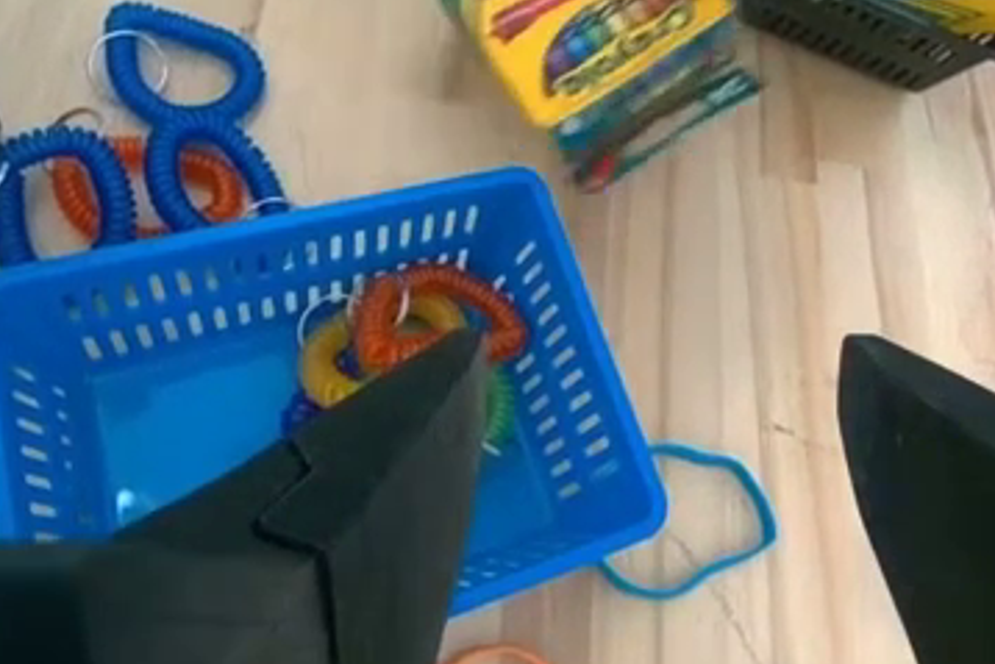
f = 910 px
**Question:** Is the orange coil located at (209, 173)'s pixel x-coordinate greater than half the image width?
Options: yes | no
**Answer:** no

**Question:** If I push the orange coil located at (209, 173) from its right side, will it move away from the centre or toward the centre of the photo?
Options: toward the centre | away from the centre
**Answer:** away from the centre

